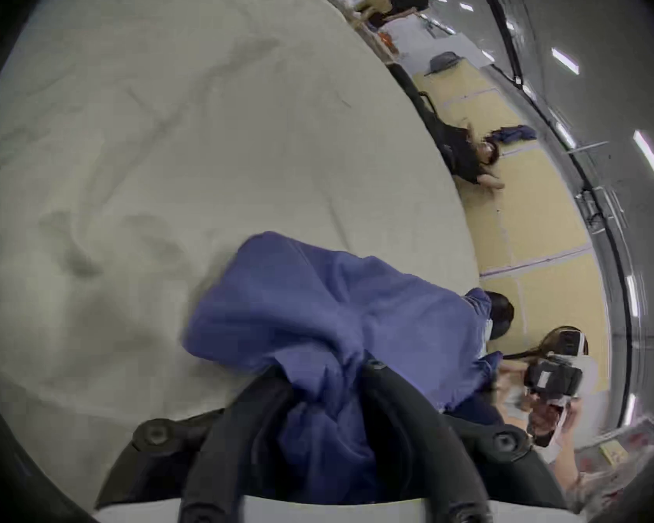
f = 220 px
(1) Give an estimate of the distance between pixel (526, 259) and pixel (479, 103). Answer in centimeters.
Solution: 177.1 centimeters.
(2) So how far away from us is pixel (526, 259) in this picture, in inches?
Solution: 44.5 inches.
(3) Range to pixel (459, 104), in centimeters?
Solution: 174.8 centimeters.
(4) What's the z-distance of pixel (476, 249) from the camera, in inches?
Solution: 55.0 inches.
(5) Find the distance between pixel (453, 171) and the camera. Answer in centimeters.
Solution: 132.9 centimeters.
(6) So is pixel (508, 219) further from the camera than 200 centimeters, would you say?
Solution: No.
